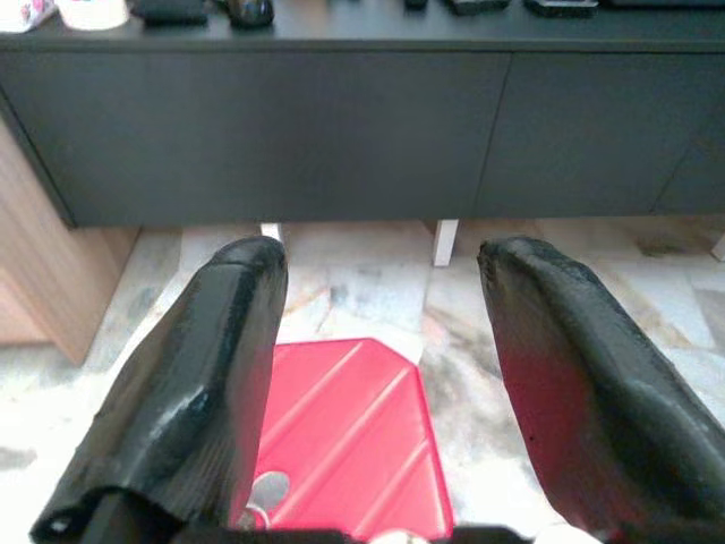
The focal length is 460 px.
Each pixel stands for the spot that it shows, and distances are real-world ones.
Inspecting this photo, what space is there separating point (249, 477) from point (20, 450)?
95.5 cm

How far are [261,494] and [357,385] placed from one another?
0.367 feet

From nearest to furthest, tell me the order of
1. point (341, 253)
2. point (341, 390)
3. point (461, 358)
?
1. point (341, 390)
2. point (461, 358)
3. point (341, 253)

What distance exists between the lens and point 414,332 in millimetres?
979

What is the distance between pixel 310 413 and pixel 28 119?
2.216 feet

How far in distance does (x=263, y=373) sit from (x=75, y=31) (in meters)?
0.777

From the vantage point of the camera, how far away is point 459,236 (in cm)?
119.9

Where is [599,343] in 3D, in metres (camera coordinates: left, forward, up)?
(-0.031, 0.060, -0.010)

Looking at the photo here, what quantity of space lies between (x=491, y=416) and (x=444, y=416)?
0.287 feet

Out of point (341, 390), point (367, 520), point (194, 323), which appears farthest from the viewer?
point (341, 390)

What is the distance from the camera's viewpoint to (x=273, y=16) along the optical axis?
2.282 ft

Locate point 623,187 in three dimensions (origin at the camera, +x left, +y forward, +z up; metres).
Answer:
(-0.511, 0.888, 0.160)

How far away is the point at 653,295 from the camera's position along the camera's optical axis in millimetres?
1075

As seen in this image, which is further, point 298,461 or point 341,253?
point 341,253

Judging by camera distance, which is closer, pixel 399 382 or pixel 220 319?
pixel 220 319

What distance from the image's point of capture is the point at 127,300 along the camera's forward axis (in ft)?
3.352

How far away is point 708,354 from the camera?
96.1 centimetres

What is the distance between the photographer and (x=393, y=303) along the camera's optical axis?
1.036m

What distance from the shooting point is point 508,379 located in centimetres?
8.7

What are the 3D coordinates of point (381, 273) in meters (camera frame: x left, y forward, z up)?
(-0.047, 1.097, -0.010)

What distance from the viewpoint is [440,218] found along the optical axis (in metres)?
0.908

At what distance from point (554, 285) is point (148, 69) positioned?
75.1cm

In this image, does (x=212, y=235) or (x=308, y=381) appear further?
(x=212, y=235)
